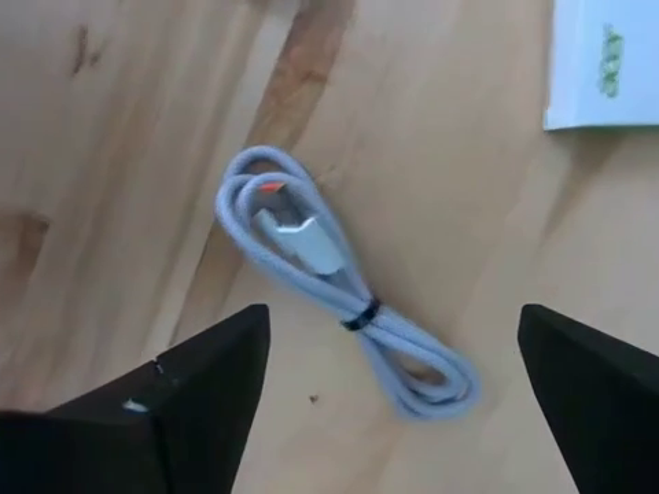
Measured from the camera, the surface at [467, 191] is 14 cm away.
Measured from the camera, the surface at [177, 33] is 13 cm away.
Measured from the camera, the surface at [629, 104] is 13 cm away.
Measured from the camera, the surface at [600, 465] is 8 cm away.
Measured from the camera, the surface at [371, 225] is 14 cm away.
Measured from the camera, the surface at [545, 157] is 14 cm away.
